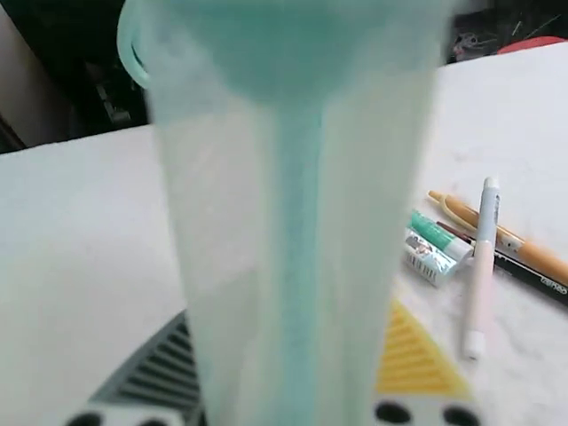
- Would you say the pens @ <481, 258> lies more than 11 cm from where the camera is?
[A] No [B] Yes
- [B] Yes
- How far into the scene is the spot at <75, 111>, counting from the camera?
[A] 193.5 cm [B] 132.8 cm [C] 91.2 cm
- [B] 132.8 cm
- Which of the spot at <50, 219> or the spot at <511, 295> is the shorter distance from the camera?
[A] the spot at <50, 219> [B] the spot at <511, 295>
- [B] the spot at <511, 295>
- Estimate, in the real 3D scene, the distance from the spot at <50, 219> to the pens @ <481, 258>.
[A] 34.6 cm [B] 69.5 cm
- [A] 34.6 cm
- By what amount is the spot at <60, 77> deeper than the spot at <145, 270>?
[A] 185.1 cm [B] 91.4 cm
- [B] 91.4 cm
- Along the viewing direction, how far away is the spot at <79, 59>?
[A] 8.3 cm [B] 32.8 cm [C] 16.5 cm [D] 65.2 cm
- [D] 65.2 cm
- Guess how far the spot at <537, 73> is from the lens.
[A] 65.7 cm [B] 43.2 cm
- [B] 43.2 cm
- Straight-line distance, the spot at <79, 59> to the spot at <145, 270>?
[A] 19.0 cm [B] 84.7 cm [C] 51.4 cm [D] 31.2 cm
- [C] 51.4 cm
